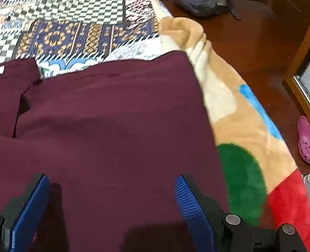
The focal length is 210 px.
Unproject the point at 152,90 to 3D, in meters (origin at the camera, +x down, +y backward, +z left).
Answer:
(-0.030, -0.175, 0.002)

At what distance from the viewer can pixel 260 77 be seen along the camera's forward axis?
105.6 centimetres

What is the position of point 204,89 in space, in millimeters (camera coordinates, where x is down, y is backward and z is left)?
(-45, -260, -63)

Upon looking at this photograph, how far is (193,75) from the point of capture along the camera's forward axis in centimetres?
19.0

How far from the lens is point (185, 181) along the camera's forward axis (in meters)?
0.105

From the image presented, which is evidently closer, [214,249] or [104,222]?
[214,249]

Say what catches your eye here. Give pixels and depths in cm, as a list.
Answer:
- patterned quilt (66, 12): 42.6 cm
- large maroon shirt (110, 131): 14.7 cm

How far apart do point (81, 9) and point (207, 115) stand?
0.449 metres

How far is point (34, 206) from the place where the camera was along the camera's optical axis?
7.9 cm

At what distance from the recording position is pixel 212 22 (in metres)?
1.299

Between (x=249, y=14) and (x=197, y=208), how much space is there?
71.74 inches

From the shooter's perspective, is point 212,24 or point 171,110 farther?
point 212,24

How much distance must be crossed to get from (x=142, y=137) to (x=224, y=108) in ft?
0.445

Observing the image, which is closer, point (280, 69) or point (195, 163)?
point (195, 163)

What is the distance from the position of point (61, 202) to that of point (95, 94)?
9.6cm

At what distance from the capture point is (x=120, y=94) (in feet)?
0.566

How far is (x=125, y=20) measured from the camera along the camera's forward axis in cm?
42.7

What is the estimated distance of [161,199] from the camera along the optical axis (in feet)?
0.395
